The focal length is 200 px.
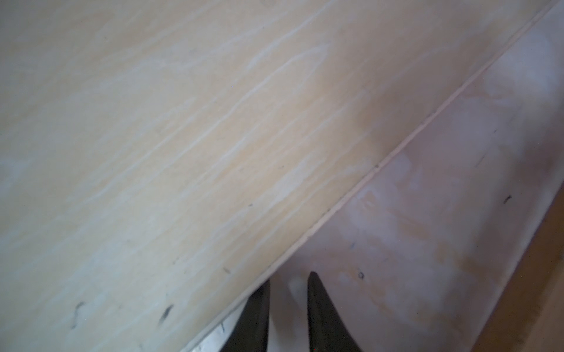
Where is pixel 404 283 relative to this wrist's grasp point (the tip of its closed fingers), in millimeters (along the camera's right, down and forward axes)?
(61, 3, 7)

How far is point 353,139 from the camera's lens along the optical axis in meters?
0.09

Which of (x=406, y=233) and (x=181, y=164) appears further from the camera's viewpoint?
(x=406, y=233)

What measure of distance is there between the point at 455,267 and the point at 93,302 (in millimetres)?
164

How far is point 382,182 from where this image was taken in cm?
10.7

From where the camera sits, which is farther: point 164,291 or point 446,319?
point 446,319

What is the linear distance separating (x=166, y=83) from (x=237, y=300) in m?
0.09

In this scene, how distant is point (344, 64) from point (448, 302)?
12.5 cm

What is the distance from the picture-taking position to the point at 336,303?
0.10m

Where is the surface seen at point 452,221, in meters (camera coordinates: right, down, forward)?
(0.093, 0.024, 0.108)

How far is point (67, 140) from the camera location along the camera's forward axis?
0.08m

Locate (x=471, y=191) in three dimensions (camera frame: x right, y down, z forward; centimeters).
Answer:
(10.6, 1.0, 11.1)

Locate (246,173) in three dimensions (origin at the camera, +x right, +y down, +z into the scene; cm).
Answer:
(-1.6, 0.0, 8.2)

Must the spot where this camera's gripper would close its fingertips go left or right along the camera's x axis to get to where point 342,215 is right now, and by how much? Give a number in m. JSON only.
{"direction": "right", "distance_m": 0.030}

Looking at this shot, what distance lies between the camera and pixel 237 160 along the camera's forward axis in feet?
0.27

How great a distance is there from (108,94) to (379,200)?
5.30 inches

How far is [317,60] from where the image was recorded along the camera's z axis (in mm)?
91

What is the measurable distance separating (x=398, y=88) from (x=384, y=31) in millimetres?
28

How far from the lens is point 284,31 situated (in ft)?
0.30

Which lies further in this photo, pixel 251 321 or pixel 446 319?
pixel 446 319

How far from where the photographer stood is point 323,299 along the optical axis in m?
0.07

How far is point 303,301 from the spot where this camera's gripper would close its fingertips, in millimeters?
13

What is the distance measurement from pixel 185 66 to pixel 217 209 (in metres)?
0.06

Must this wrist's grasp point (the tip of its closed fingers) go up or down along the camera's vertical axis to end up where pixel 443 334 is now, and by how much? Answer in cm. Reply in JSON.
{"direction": "down", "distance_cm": 2.6}

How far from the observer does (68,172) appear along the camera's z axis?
0.253 feet
